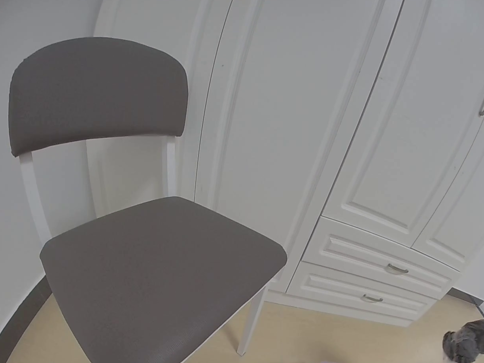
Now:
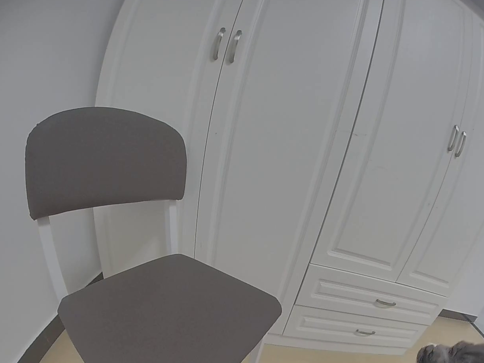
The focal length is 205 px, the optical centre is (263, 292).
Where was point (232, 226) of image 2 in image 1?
[237, 169]
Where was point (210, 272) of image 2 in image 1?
[209, 214]
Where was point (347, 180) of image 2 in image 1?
[369, 127]
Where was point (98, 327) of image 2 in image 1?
[77, 268]
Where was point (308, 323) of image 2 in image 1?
[313, 283]
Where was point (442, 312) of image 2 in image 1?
[451, 290]
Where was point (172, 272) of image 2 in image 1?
[166, 213]
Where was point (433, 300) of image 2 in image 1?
[446, 273]
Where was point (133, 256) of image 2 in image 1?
[128, 202]
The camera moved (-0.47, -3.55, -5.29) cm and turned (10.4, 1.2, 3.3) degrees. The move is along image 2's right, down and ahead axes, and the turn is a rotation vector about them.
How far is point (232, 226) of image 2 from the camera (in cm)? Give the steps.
Match in image 1: (237, 169)
Lens distortion: too large to triangulate
Depth ≈ 63.7 cm
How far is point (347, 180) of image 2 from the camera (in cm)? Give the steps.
Match in image 1: (369, 127)
Lens distortion: too large to triangulate
Depth ≈ 55.8 cm
